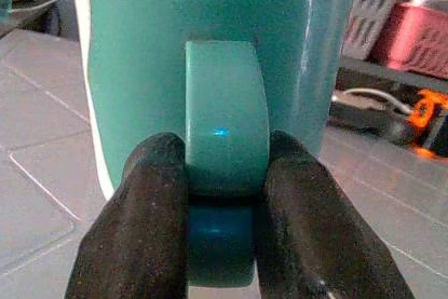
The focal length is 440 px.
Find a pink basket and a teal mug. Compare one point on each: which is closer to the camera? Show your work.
Pink basket: pixel (432, 41), depth ≈ 82.6 cm
Teal mug: pixel (211, 40), depth ≈ 9.6 cm
Depths: 9.6 < 82.6
Answer: teal mug
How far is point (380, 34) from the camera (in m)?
0.859
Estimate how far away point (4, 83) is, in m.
0.480
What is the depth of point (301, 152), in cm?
8.2
